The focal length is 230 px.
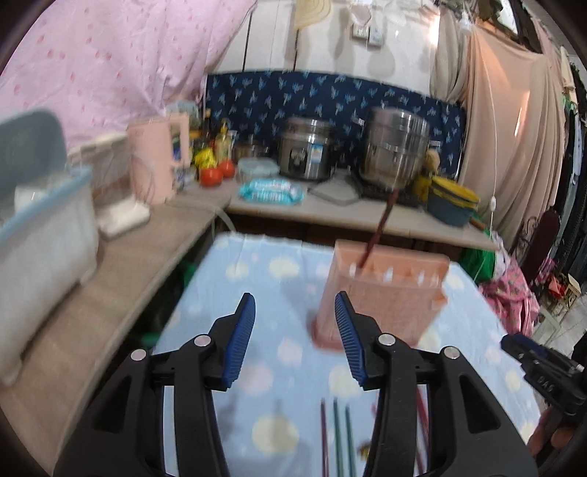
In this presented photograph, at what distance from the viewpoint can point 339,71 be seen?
38.15 inches

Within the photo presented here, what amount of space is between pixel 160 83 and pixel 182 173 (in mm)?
438

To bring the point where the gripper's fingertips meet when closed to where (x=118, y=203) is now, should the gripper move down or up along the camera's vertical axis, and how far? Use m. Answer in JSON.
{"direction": "up", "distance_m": 0.117}

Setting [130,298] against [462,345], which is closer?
[130,298]

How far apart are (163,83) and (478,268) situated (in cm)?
159.9

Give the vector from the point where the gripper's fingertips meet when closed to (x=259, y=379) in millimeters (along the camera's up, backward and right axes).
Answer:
(-147, -117, -44)

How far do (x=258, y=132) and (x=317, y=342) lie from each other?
1.110 meters

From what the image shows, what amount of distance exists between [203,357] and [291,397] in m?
0.228

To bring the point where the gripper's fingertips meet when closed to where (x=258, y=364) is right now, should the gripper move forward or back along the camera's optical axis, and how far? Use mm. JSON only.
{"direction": "forward", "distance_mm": 136}

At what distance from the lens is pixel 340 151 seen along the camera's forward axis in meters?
1.127

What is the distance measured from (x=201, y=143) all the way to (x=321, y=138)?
1.712 ft

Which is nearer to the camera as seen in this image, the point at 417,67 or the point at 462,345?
the point at 462,345

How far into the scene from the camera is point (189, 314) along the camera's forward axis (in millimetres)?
317

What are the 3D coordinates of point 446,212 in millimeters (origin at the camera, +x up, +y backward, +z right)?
(98, -730, 593)

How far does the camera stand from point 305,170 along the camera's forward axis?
879mm

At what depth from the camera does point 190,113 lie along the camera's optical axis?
934 mm

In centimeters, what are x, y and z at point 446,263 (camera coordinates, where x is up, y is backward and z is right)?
(-3.9, -28.6, 23.2)

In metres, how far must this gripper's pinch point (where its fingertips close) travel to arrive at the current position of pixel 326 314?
0.164

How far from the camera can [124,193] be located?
1.452ft

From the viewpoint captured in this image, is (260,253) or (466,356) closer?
(466,356)

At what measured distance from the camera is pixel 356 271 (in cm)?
29.5

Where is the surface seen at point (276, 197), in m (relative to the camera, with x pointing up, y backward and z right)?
(0.127, -0.693, -0.055)

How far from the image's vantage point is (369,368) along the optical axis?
0.215ft

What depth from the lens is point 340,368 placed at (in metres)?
0.272

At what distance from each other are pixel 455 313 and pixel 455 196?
49.9 centimetres

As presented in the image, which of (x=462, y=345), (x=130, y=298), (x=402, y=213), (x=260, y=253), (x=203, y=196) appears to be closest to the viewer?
(x=130, y=298)

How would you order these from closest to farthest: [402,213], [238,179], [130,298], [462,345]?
[130,298], [462,345], [402,213], [238,179]
